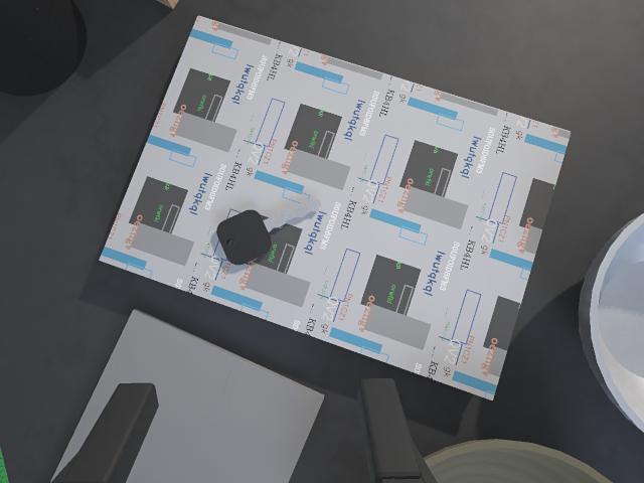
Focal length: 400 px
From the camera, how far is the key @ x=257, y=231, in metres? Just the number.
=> 0.189
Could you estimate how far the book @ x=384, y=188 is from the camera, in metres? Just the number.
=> 0.193
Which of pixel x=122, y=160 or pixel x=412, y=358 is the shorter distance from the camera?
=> pixel x=412, y=358
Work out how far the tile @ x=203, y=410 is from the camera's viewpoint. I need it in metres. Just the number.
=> 0.193
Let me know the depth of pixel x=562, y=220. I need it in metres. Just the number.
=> 0.204
